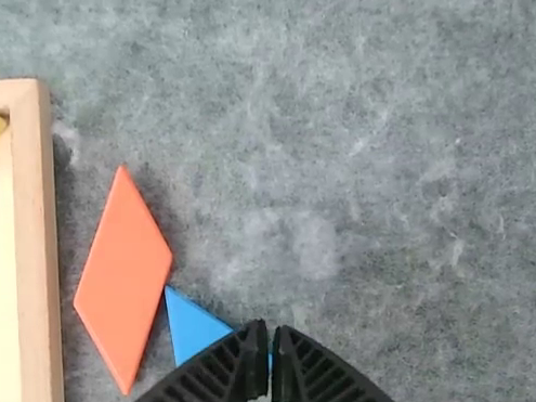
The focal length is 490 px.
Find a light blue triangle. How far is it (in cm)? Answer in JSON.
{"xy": [194, 323], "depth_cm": 16.2}
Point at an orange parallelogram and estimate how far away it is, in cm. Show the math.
Location: (122, 276)
Opposite edges: (83, 267), (161, 293)
Span in the image = √((161 - 83)² + (293 - 267)²) = 82 px
Real span ≈ 2.6 cm
Distance from the camera = focal length × real span / span in the image = 490 × 2.6 / 82 = 15.5 cm
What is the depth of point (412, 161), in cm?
17.6
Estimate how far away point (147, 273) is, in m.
0.162
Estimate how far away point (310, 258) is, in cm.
17.2
